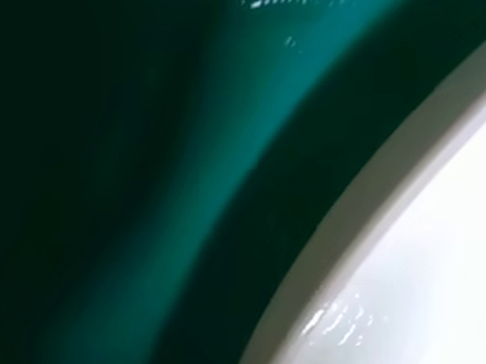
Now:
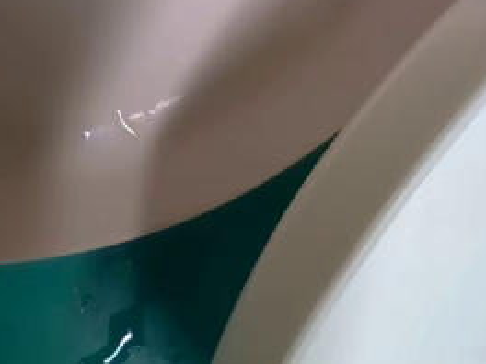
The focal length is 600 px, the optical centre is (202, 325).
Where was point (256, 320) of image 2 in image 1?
moved
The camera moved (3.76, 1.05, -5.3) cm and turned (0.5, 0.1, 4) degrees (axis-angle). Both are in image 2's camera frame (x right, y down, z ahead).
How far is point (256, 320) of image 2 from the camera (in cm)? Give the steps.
Same point in image 1: it moved, so can't triangulate
Depth ≈ 7.0 cm
